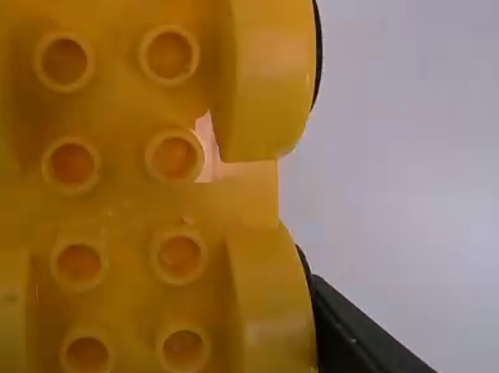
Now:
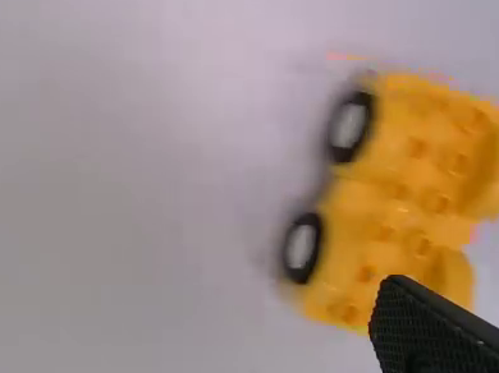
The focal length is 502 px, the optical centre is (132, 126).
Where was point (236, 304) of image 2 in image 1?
hidden
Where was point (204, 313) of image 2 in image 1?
hidden
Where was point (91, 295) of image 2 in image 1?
out of view
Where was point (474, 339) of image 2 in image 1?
on the gripper
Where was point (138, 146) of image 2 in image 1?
out of view
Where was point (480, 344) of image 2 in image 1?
on the gripper
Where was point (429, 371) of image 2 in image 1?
on the gripper
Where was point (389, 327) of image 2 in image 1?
on the gripper
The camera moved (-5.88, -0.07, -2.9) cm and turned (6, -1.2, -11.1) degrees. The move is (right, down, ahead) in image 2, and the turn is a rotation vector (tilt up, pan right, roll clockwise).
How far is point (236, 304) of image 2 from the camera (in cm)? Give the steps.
Same point in image 1: hidden, so can't triangulate
Depth by eye ≈ 20.4 cm
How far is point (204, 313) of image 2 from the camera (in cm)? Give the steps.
Same point in image 1: hidden, so can't triangulate
Depth by eye ≈ 20.4 cm
